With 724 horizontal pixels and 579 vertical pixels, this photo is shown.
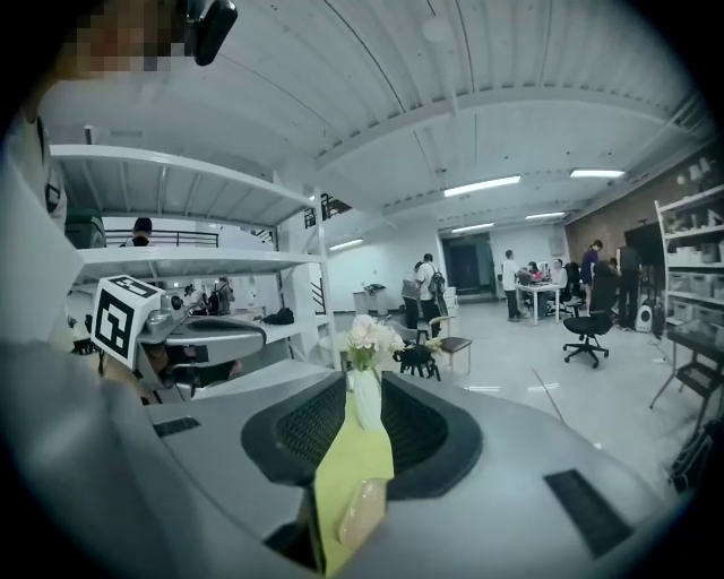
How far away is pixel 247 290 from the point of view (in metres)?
3.819

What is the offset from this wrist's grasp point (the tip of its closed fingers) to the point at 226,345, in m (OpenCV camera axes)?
(-0.137, 0.007, 0.040)

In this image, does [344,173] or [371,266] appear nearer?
[344,173]

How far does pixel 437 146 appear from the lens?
5.777 ft

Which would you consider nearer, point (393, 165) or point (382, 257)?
point (393, 165)

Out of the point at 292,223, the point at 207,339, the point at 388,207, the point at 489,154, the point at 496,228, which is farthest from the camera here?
the point at 496,228

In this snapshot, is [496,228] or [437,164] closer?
[437,164]

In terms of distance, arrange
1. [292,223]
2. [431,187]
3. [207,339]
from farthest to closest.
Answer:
[431,187], [292,223], [207,339]

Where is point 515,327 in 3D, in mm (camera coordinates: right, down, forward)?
(3034, 788, 2726)

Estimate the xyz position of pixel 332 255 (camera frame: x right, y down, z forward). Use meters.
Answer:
(-1.002, -1.039, 5.227)

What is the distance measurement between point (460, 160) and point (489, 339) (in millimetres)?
2863

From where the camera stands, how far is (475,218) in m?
4.240

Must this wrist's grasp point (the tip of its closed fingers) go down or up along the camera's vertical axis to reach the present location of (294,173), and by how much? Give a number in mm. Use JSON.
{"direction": "up", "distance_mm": 1277}

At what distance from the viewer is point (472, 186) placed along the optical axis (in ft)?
6.720

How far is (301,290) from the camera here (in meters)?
1.523

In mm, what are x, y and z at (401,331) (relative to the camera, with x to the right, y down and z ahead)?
(407, 483, 1830)

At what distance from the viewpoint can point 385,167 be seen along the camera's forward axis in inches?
87.39

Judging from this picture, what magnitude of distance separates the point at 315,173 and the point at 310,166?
10.3 centimetres

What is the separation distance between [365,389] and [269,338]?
0.599 metres

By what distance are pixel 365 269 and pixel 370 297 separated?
0.838 meters

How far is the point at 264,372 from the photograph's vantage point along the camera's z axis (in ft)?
3.843

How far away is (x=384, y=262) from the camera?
4.740 meters

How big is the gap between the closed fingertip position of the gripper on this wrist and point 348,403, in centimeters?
62.1

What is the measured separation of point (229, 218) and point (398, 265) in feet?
13.316

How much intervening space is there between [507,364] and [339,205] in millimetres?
4829

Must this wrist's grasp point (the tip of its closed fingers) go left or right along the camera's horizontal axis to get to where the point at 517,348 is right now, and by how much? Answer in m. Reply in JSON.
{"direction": "right", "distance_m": 2.311}

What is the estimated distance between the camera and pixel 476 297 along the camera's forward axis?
4861 millimetres
